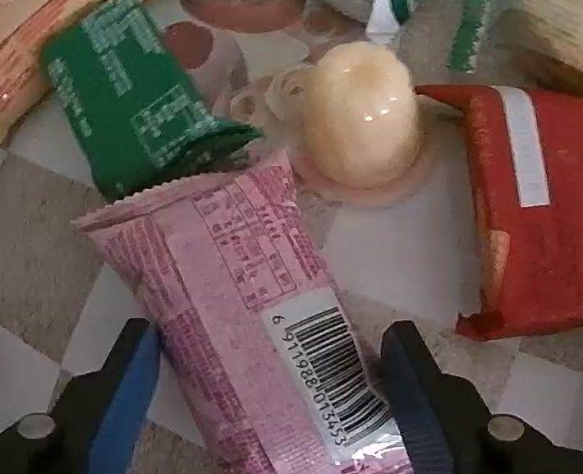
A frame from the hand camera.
Check whether the distance from the camera to point x=297, y=135 exceeds 0.1 m.
A: Yes B: No
A
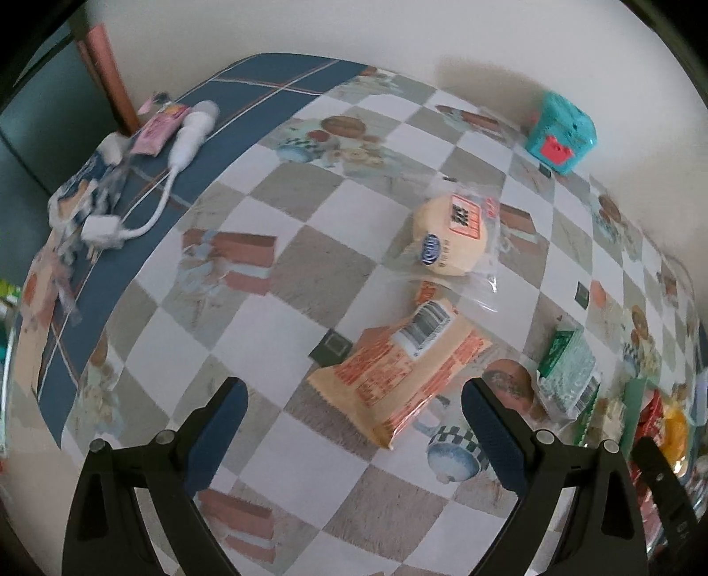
Check whether the distance from the camera to point x=494, y=208 exceeds 0.07 m.
A: No B: Yes
B
